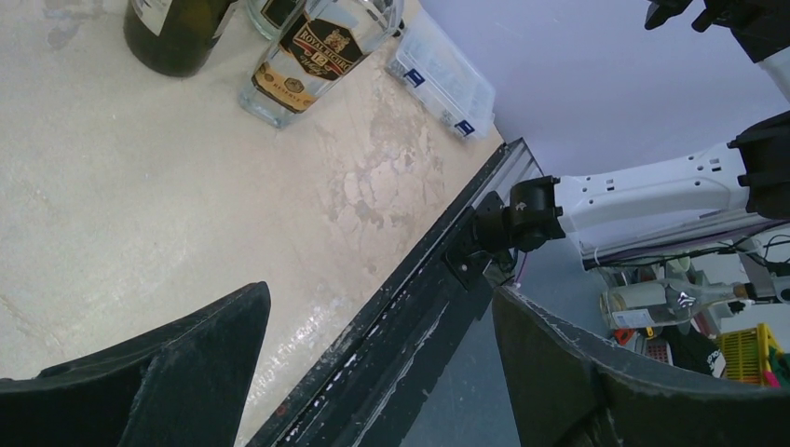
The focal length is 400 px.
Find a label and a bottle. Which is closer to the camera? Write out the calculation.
Label: pixel (283, 88), depth ~ 41.0 cm
Bottle: pixel (173, 28), depth ~ 33.4 cm
Comparison: 33.4 < 41.0
Closer to the camera: bottle
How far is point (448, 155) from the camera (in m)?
0.663
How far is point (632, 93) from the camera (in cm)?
67.9
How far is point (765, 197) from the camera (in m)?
0.404
